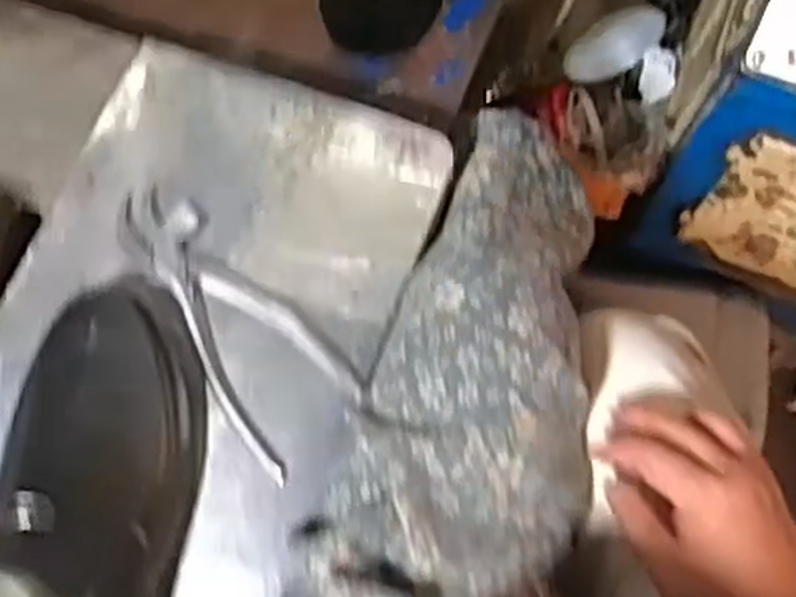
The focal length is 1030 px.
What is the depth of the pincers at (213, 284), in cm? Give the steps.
Endpoints: (139, 191), (355, 407)
Real size: about 18.3 cm
Size in the image = sqrt((355 - 139)^2 + (407 - 191)^2) = 305 px
Distance = focal length * real size / size in the image = 1030 * 18.3 / 305 = 61.8 cm
